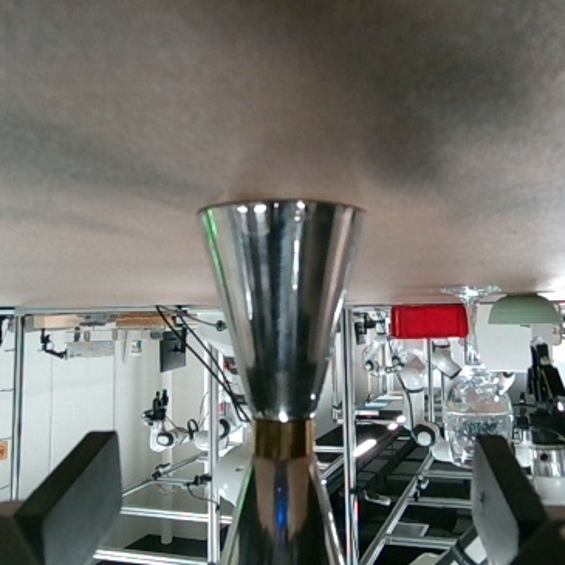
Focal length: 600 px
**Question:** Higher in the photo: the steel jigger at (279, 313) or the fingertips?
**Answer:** the steel jigger at (279, 313)

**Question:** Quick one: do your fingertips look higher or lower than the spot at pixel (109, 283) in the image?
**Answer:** lower

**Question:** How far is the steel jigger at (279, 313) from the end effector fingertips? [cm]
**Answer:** 5.5 cm

